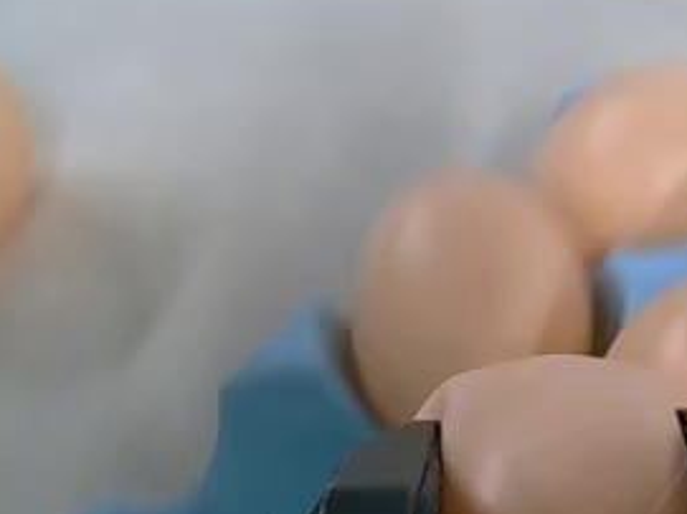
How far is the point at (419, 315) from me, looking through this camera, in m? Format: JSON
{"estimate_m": 0.159}

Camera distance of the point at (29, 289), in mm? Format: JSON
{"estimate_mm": 249}

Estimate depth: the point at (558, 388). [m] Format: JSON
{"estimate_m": 0.095}

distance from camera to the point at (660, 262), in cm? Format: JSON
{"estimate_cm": 18.1}

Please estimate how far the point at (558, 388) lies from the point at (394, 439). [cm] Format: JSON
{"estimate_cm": 1.8}

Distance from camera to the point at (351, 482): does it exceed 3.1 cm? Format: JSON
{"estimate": true}

